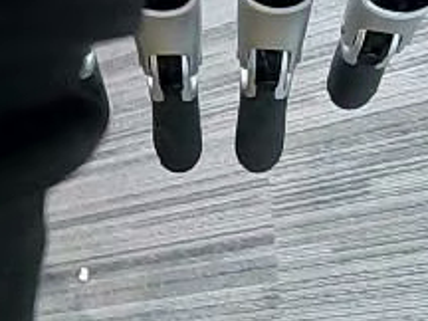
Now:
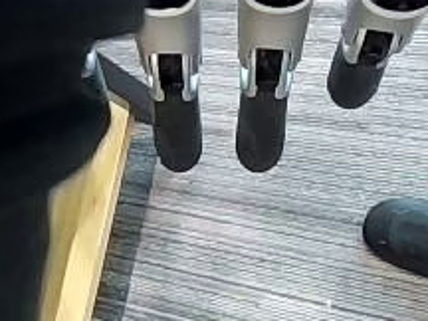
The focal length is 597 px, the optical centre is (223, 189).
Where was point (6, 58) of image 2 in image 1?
on the gripper
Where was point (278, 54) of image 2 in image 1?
on the gripper
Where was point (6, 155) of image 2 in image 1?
on the gripper
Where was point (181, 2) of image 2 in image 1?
on the gripper
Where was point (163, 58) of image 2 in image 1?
on the gripper
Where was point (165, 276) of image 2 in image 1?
out of view
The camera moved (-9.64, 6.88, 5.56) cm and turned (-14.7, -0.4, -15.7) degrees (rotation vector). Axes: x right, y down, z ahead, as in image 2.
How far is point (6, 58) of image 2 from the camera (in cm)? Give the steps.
Match in image 1: it moves with the camera, so can't triangulate
Depth by eye ≈ 5.0 cm
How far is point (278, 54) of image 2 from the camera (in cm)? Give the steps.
Match in image 1: it moves with the camera, so can't triangulate
Depth by eye ≈ 14.5 cm
